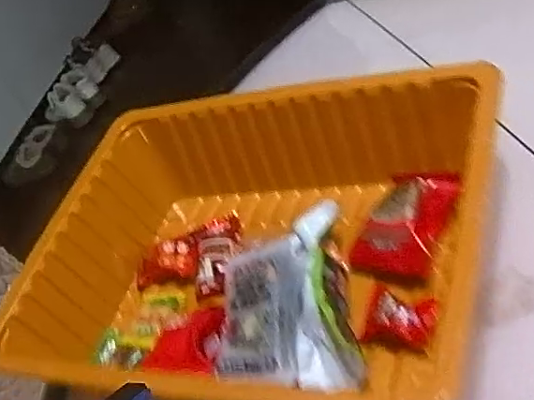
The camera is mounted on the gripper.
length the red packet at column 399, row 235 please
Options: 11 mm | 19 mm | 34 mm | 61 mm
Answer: 61 mm
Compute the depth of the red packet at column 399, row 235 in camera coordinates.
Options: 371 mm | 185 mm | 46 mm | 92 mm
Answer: 371 mm
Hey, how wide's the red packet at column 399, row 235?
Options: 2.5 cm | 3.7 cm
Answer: 3.7 cm
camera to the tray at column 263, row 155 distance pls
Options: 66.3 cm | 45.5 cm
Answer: 45.5 cm
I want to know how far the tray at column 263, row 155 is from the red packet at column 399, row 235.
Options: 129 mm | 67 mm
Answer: 129 mm
